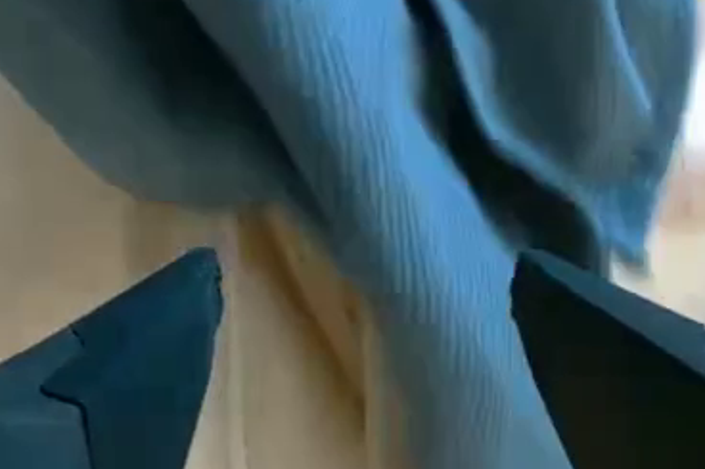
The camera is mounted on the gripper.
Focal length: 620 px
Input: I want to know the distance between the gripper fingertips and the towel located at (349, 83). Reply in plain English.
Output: Measured from the fingertips, the towel located at (349, 83) is 2.7 inches away.
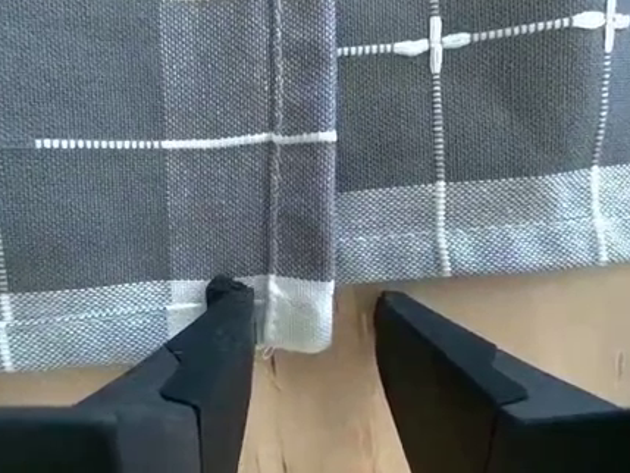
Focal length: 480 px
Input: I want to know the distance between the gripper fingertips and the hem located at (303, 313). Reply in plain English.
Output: Measured from the fingertips, the hem located at (303, 313) is 0.3 inches away.
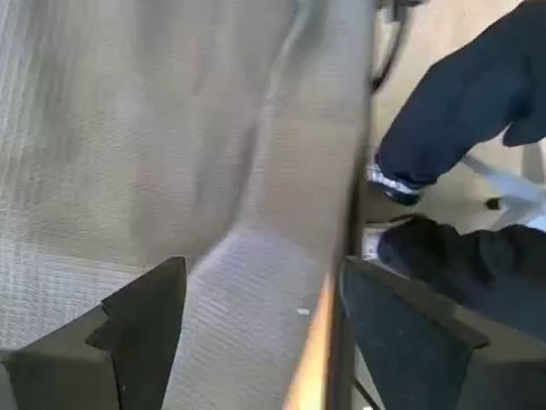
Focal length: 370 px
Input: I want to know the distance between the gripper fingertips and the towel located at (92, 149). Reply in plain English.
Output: Measured from the fingertips, the towel located at (92, 149) is 4.9 inches away.
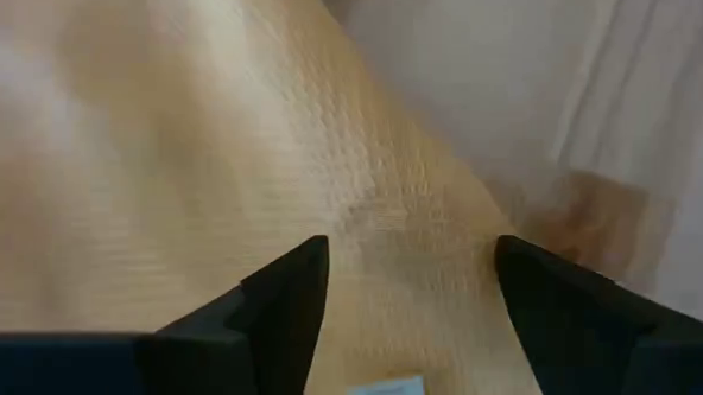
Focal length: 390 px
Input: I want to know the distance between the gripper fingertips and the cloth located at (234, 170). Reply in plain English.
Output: Measured from the fingertips, the cloth located at (234, 170) is 2.6 inches away.
